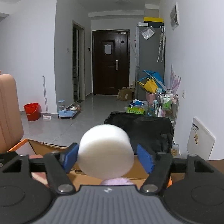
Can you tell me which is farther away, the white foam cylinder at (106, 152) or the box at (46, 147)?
the box
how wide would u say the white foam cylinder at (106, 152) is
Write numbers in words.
five centimetres
